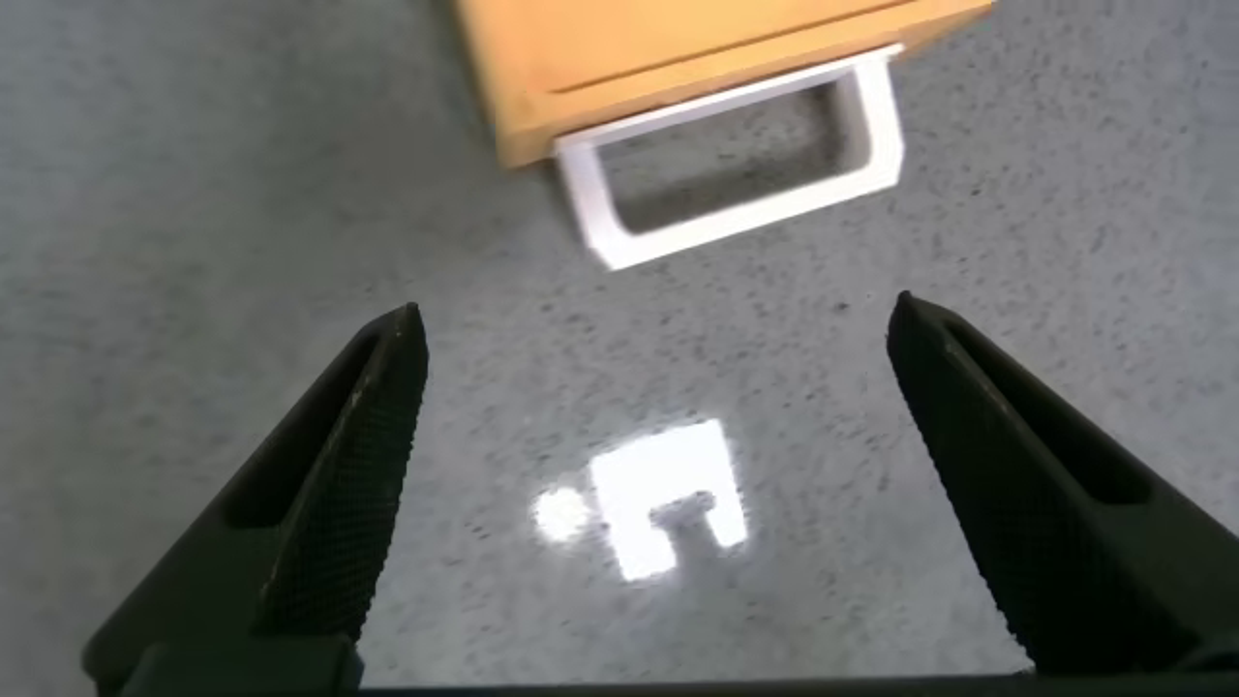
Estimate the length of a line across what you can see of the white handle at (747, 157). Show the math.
Physical size ≈ 14.7 cm
Opposite edges: (573, 207), (897, 115)
Size in pixels = sqrt((897 - 573)^2 + (207 - 115)^2) = 337 px
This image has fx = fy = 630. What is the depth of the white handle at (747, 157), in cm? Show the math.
Distance = focal length * physical size / size in pixels = 630 * 14.7 / 337 = 27.5 cm
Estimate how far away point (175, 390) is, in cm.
27.8
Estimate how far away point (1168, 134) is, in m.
0.337
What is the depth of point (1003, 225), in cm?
32.9
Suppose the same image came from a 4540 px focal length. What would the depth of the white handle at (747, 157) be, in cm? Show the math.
Distance = focal length * physical size / size in pixels = 4540 * 14.7 / 337 = 198.0 cm
